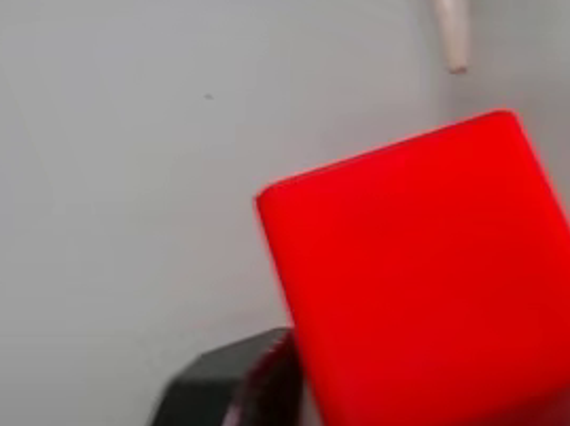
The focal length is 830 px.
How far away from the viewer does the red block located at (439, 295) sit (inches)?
3.0 inches

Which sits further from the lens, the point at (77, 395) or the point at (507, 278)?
The point at (77, 395)

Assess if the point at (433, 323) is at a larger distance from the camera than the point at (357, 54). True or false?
False

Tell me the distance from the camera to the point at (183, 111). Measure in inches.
4.6 inches

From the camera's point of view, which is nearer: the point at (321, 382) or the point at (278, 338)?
The point at (321, 382)

